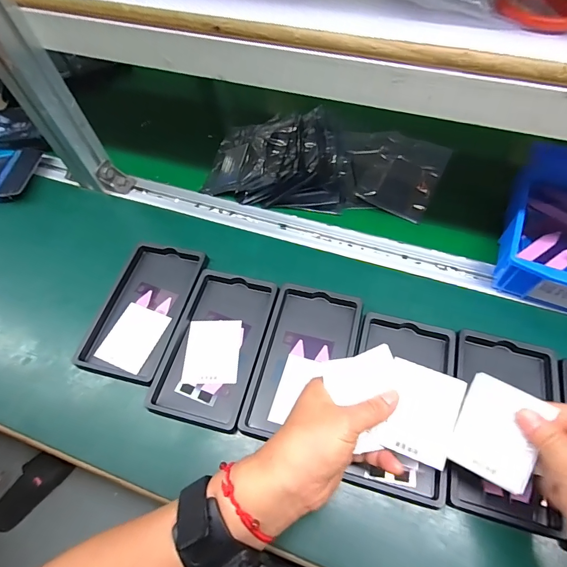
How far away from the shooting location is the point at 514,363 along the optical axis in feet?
1.220

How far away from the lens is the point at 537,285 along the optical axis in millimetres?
376

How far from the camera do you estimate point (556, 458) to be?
0.801 feet

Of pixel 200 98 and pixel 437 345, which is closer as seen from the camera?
pixel 437 345

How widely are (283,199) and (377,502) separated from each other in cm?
34.6

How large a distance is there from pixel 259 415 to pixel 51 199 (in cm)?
41.2

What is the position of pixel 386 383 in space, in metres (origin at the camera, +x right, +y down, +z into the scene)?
(0.083, 0.080, 0.298)

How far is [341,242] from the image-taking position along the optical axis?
46.4 centimetres

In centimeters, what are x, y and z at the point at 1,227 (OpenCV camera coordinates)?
(-36.0, -7.2, 48.4)

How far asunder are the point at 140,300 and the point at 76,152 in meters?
0.212

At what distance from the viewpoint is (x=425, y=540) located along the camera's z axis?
30.6 cm

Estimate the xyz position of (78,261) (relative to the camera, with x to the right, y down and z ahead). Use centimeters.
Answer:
(-25.4, -2.7, 46.9)

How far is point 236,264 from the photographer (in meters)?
0.592

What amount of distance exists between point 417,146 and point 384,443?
0.414m

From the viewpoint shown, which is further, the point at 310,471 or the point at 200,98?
the point at 200,98

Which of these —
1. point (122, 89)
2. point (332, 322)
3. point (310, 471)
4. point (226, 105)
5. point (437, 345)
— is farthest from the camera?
point (226, 105)

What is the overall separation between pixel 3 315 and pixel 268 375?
12.04 inches

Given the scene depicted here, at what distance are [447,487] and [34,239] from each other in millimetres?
526

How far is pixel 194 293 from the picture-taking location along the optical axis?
1.376ft

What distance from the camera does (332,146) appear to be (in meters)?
0.508

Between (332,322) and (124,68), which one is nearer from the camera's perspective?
(332,322)

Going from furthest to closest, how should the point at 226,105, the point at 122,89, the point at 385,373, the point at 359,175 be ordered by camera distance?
the point at 226,105
the point at 122,89
the point at 359,175
the point at 385,373

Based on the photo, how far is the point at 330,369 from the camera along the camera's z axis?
299 mm
